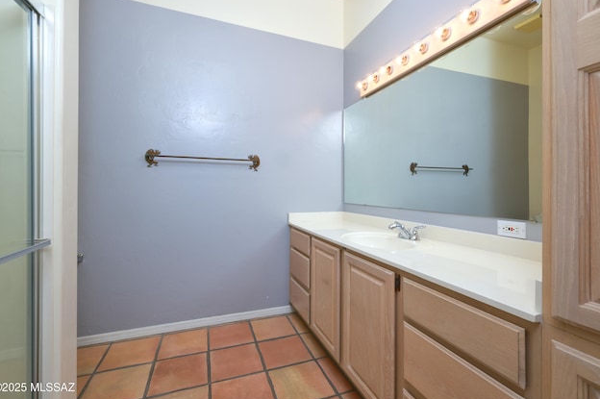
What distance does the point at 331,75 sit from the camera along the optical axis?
2380 millimetres

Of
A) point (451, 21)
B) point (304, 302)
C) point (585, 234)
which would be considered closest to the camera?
point (585, 234)

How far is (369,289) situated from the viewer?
1151mm

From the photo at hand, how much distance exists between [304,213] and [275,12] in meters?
1.76

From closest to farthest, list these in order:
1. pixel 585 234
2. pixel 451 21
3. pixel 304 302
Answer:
pixel 585 234 → pixel 451 21 → pixel 304 302

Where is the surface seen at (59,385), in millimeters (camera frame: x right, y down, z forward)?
(-996, 768, 1045)

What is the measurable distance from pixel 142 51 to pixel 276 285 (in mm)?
2084

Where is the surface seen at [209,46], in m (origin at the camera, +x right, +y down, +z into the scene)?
(-0.72, -1.20, 2.01)

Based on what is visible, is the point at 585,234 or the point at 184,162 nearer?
the point at 585,234

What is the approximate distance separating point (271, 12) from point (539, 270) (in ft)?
8.20

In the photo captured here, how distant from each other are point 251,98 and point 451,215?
1707mm

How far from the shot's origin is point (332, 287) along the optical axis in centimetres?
147

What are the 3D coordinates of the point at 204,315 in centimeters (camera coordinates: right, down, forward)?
(-76, 93, 202)

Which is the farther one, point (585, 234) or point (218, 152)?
point (218, 152)

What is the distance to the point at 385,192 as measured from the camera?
1915 mm

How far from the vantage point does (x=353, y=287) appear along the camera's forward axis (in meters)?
1.29

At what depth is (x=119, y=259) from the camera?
72.0 inches

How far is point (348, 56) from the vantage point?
7.68 feet

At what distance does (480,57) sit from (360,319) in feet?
4.70

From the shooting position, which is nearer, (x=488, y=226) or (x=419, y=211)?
(x=488, y=226)

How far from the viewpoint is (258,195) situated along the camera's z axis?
7.04ft

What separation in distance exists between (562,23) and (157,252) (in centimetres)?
227

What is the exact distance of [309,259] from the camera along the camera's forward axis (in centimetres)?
180
